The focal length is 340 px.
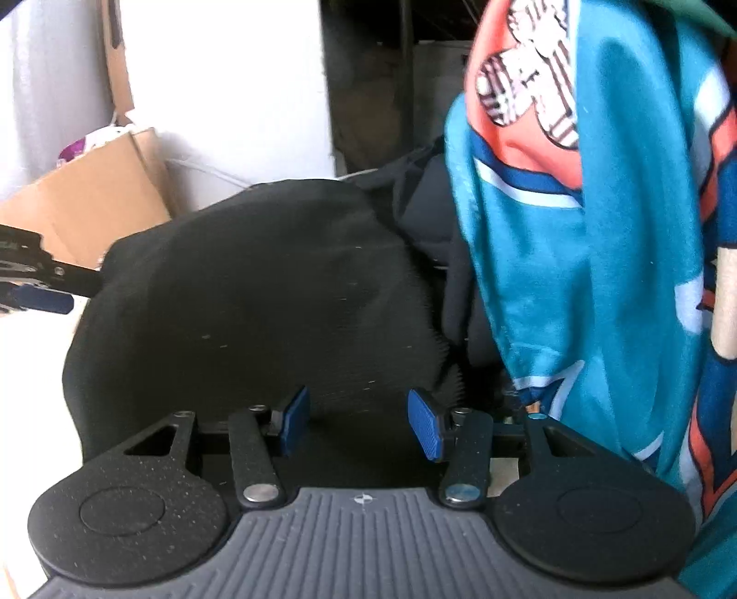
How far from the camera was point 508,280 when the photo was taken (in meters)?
0.164

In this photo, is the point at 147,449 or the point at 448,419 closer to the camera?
the point at 147,449

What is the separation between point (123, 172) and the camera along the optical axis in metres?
0.305

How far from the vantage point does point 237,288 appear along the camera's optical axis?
0.718 feet

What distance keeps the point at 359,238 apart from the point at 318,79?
8.09 inches

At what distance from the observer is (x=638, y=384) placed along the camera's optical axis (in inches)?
4.20

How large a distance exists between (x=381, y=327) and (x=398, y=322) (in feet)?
0.038

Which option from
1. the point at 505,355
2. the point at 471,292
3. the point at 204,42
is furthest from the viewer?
the point at 204,42

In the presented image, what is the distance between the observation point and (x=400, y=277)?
0.793 ft

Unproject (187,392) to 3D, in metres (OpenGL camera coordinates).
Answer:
(-0.102, -0.044, -0.174)

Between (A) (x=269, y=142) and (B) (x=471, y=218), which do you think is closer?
(B) (x=471, y=218)

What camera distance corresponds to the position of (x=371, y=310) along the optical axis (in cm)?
22.1

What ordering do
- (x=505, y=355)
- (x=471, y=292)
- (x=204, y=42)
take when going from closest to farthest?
(x=505, y=355), (x=471, y=292), (x=204, y=42)

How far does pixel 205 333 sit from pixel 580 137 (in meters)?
0.215

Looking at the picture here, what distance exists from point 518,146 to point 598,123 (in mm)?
65

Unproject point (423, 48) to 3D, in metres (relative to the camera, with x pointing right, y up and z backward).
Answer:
(0.092, 0.442, -0.437)

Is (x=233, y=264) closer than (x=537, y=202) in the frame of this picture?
No

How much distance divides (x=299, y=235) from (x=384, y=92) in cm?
45.8

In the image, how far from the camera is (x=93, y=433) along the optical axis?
0.521ft

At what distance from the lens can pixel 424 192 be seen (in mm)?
322

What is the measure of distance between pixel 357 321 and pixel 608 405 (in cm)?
15.4

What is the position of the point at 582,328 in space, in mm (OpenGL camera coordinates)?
(109, -6, -151)

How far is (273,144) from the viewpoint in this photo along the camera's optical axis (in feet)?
1.162
